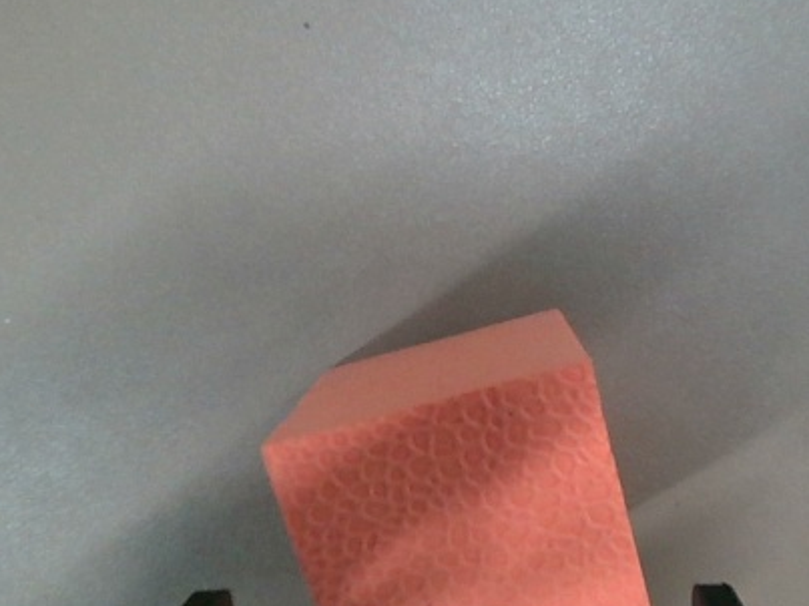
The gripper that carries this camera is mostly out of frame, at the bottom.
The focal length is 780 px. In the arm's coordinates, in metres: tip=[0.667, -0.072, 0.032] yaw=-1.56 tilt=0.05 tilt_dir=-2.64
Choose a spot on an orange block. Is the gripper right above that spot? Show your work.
Orange block: pixel (442, 470)
Spot straight below the gripper: (465, 596)
Gap right in the picture ≈ -0.003 m
Gap up in the picture ≈ 0.036 m
Picture right, in the arm's axes = (cos(yaw), sin(yaw)) = (cos(-1.56), sin(-1.56)) = (0.011, -1.000)
Picture up, in the arm's axes = (-sin(yaw), cos(yaw)) = (1.000, 0.011)
Move = gap right · picture right + gap up · picture up = -0.003 · (0.011, -1.000) + 0.036 · (1.000, 0.011) = (0.036, 0.003) m
Goal = tip + move = (0.667, -0.072) + (0.036, 0.003) = (0.703, -0.069) m
Distance to move = √(0.036² + 0.003²) = 0.036 m
Lined up (within 0.02 m)? 0.036 ≥ 0.02, so no
